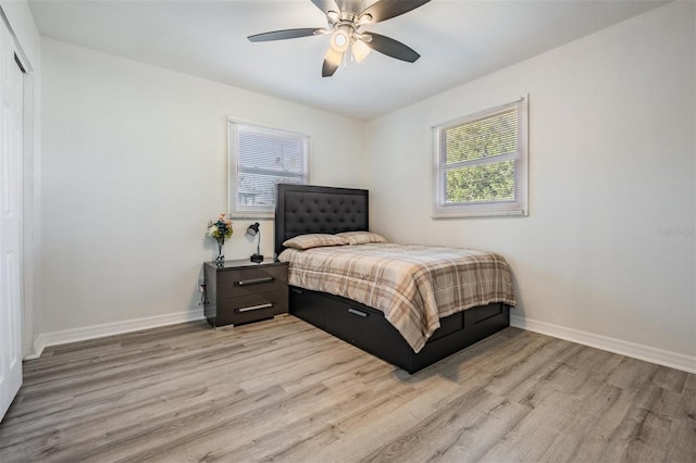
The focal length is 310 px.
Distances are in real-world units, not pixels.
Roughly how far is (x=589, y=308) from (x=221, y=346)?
10.1 feet

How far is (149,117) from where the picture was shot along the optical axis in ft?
9.93

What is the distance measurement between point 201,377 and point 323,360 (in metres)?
0.83

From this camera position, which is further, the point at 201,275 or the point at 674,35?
the point at 201,275

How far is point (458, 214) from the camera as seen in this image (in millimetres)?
3471

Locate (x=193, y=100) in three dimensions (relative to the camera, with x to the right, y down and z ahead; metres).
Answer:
(-1.63, -1.38, 3.28)

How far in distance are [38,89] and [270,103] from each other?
2.06m

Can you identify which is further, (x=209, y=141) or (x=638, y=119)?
(x=209, y=141)

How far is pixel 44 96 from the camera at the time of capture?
257 centimetres

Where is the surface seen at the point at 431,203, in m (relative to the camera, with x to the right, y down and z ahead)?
(1.01, -0.34, 3.78)

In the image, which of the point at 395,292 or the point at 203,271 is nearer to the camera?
the point at 395,292

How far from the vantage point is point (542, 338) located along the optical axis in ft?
8.97

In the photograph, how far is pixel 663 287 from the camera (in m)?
2.25

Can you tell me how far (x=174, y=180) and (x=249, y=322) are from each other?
1.62 metres

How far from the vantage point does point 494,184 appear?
3.23 m

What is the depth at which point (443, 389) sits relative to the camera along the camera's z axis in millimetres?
1910

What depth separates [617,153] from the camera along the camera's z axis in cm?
244

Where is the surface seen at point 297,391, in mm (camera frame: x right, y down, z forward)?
(-306, 970, 1887)

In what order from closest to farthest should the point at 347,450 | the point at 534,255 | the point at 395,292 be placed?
the point at 347,450 → the point at 395,292 → the point at 534,255

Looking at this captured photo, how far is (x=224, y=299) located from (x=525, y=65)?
3.63m

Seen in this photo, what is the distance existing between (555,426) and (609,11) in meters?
2.81

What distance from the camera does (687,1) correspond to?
214 cm

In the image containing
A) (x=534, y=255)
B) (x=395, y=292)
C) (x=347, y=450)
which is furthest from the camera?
(x=534, y=255)
